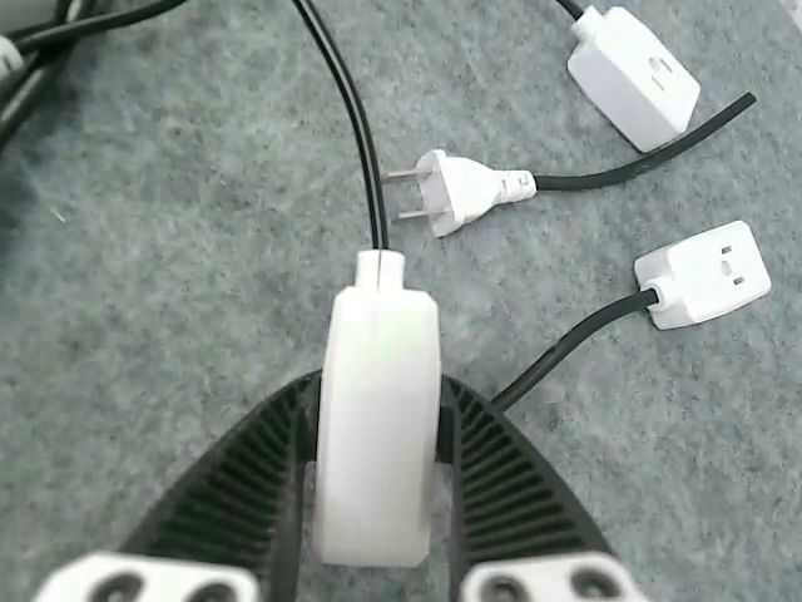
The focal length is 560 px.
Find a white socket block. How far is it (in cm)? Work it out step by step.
Pixel: (377, 326)
Opposite edges: (368, 565), (391, 251)
Apparent size = sqrt((391 - 368)**2 + (565 - 251)**2) = 315 px
True size ~ 6.5 cm
Distance = focal length * true size / apparent size = 560 * 6.5 / 315 = 11.6 cm
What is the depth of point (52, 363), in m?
0.118
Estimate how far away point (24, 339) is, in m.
0.117
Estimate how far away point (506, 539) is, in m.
0.086
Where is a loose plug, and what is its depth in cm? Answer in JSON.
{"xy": [450, 191], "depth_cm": 16.3}
